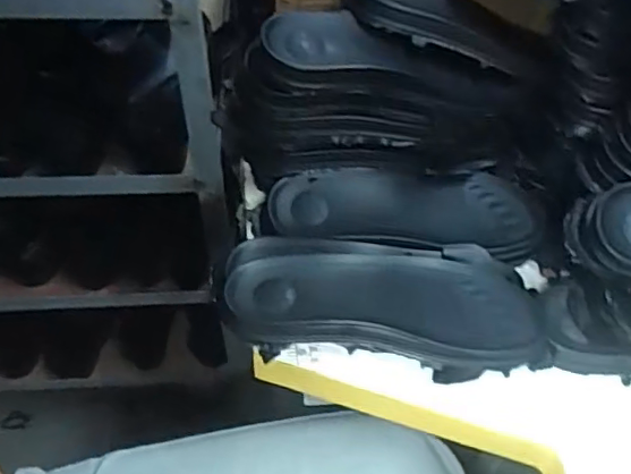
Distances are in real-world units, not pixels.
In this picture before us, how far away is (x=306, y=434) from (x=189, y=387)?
69.7 cm

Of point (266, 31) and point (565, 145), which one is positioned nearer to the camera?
point (266, 31)

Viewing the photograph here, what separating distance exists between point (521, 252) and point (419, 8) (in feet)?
0.734

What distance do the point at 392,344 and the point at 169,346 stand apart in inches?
32.87

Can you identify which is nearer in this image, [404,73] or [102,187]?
[404,73]

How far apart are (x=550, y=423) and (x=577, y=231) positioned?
0.147 m

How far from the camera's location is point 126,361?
119.7cm

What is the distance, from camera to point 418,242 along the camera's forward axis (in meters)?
0.524

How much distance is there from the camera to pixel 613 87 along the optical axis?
513mm

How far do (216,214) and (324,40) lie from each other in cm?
36.9

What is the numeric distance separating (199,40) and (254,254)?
0.268m

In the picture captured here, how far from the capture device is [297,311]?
17.88 inches

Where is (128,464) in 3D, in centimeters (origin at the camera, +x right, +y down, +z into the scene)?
(-15.3, 18.5, 52.0)

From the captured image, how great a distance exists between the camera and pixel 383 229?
0.532 metres

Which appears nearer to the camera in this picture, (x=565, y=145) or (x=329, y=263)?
(x=329, y=263)

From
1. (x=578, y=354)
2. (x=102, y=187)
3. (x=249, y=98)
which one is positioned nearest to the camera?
(x=578, y=354)

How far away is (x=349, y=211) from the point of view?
1.794ft

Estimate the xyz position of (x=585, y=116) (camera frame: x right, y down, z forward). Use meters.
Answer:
(0.227, -0.102, 0.524)

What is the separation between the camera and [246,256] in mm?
499

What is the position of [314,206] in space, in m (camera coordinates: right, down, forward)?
(-0.001, -0.026, 0.545)

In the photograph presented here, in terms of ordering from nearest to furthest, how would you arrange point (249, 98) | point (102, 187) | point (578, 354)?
point (578, 354) < point (249, 98) < point (102, 187)

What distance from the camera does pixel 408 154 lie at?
21.56 inches

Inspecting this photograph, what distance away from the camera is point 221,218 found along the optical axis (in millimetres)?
835
